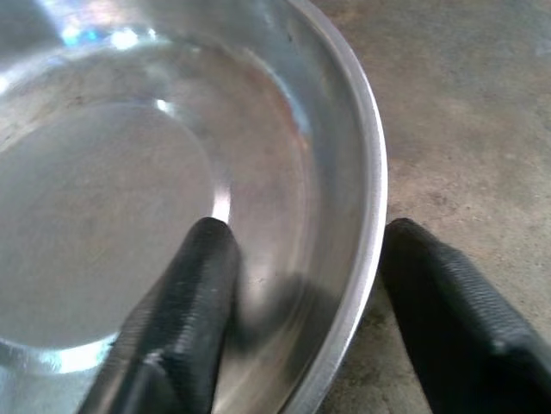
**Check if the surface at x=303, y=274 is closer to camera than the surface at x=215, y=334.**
no

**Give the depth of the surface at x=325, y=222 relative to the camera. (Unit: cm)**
10.1 centimeters

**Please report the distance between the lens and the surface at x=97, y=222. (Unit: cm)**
11.8 centimeters

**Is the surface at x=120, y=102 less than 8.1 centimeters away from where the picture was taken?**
no

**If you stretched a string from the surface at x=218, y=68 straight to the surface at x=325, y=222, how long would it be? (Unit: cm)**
7.8 centimeters

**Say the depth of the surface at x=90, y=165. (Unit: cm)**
12.9 centimeters

